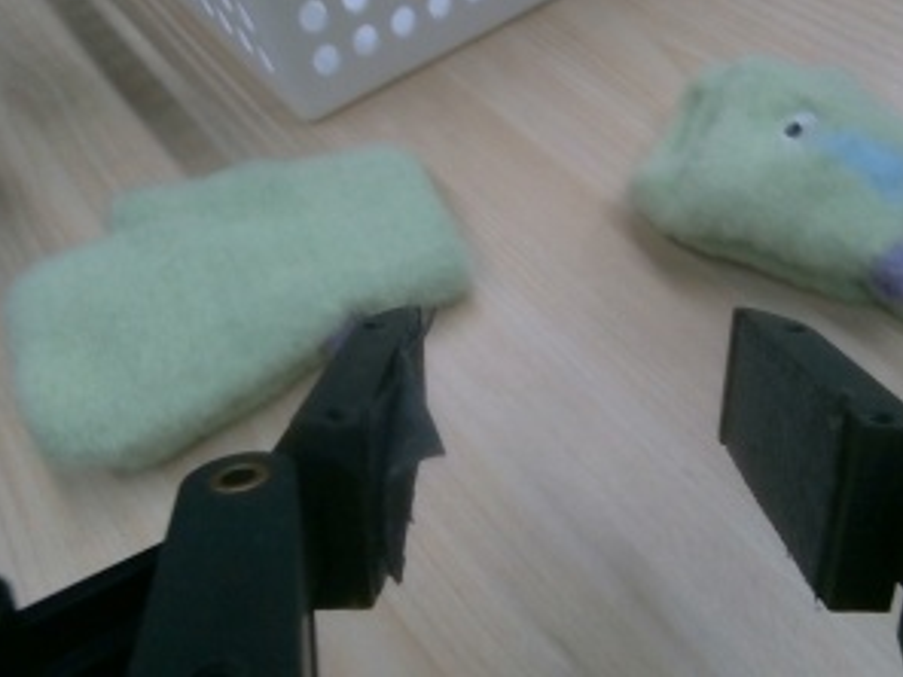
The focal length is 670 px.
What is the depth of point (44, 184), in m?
0.218
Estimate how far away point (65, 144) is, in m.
0.229
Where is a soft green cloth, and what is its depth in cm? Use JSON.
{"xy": [172, 318], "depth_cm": 15.7}
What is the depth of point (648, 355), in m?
0.173
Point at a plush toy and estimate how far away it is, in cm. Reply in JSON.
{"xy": [791, 181], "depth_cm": 16.8}
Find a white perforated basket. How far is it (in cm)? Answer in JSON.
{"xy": [334, 13], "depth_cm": 20.2}
